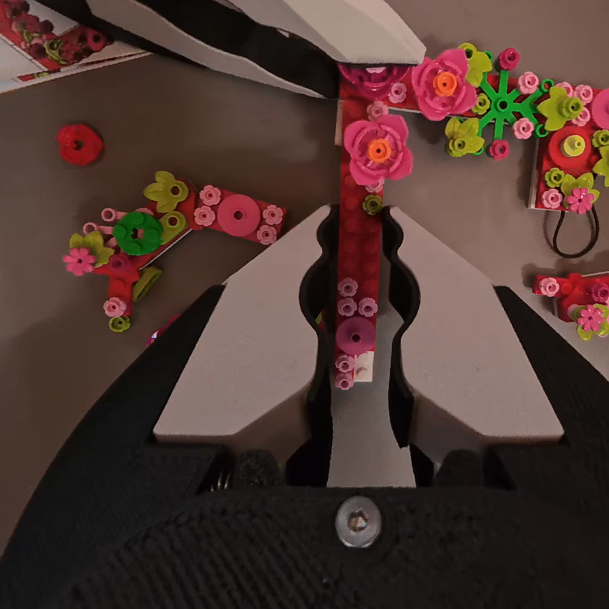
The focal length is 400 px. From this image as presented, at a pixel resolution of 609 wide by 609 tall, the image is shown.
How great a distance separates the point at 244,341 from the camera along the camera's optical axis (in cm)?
8.6

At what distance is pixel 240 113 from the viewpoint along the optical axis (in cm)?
15.7

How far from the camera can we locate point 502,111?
0.127m

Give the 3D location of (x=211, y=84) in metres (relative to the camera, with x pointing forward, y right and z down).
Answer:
(0.156, -0.036, -0.089)

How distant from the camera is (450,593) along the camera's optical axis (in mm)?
47

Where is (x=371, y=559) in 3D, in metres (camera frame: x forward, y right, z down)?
(0.051, 0.009, 0.029)

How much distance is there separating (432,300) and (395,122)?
2.50 inches

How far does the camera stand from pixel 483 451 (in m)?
0.063

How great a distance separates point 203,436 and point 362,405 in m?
0.120

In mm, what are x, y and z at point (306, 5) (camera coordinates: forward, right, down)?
(92, 1, -76)

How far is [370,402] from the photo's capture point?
180 millimetres

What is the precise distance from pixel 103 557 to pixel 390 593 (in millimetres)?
34

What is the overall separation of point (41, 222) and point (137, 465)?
0.488ft

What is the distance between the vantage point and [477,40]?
0.138 m

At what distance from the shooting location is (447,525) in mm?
52

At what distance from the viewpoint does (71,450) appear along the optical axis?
0.238ft
